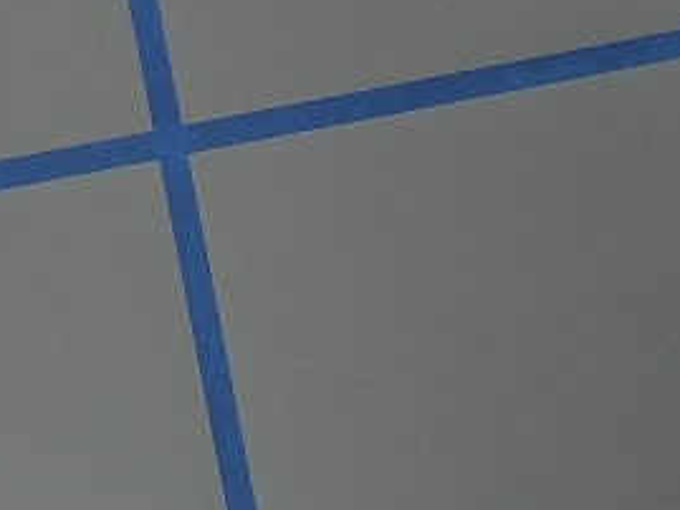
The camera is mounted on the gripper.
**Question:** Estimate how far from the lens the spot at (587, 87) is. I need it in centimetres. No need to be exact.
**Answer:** 40 centimetres.

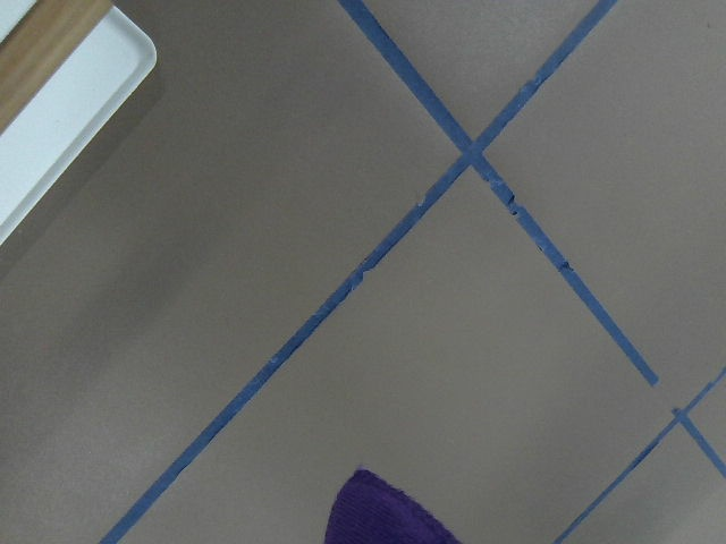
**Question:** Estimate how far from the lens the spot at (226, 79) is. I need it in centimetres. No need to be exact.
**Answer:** 27 centimetres.

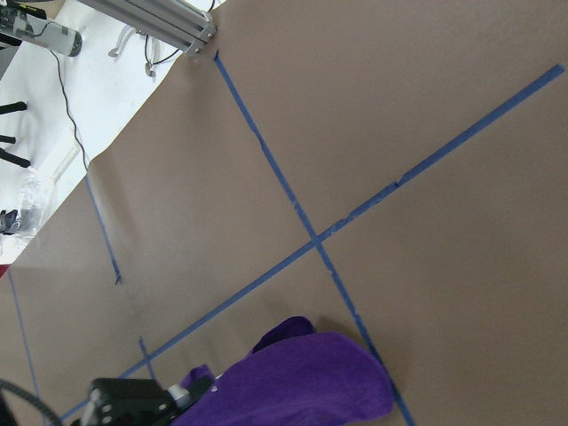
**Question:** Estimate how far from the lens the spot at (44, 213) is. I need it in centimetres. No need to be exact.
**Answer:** 112 centimetres.

